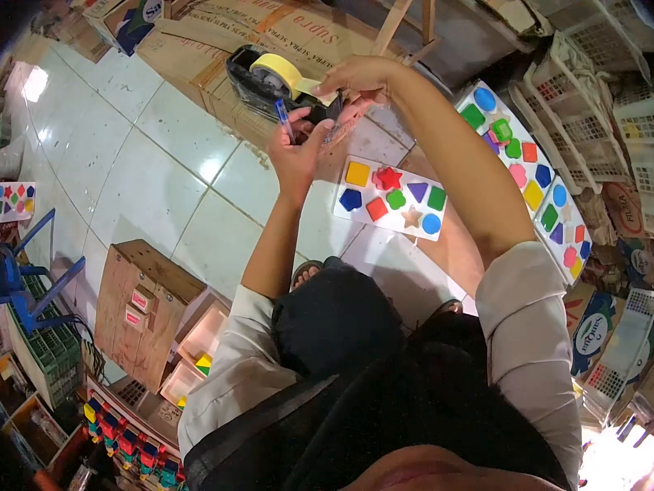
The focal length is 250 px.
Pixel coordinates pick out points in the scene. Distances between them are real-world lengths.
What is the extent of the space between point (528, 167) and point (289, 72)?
1.729 feet

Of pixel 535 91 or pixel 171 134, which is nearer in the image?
pixel 535 91

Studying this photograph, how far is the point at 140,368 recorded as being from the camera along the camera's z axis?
0.532 m

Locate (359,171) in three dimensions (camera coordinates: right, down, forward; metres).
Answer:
(0.080, -0.187, 0.616)

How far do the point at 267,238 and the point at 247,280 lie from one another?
7.1 centimetres

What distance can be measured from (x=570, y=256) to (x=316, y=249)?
0.723 metres

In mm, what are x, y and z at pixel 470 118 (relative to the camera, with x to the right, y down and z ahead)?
(287, -259, 401)

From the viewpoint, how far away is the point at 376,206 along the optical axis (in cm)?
63.2

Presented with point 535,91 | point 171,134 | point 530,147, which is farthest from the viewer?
point 171,134

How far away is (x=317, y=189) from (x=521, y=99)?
559 millimetres

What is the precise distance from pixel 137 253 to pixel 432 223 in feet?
2.714

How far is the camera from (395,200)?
0.631 metres

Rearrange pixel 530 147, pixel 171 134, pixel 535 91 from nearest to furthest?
pixel 535 91 < pixel 530 147 < pixel 171 134

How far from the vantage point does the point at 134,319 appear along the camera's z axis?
1.546 feet

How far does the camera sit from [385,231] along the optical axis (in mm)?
652

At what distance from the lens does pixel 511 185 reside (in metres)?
0.195

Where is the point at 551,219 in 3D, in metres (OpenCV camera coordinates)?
(0.539, -0.065, 0.423)

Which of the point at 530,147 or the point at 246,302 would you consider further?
the point at 530,147

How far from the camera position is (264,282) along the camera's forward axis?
35.5 cm

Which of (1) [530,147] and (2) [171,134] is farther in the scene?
(2) [171,134]

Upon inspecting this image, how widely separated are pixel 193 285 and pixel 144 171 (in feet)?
1.285

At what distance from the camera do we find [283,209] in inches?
13.70

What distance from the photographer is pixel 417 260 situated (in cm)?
67.8
